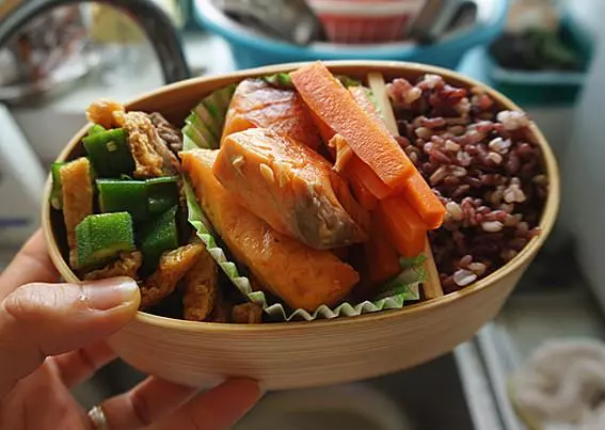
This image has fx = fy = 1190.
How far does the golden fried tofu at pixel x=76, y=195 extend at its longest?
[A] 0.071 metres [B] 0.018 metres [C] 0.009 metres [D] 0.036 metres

[D]

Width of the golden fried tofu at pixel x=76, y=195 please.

0.011 metres

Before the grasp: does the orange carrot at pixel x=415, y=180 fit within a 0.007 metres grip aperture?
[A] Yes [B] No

[B]

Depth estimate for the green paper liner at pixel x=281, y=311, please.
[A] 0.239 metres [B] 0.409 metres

[B]

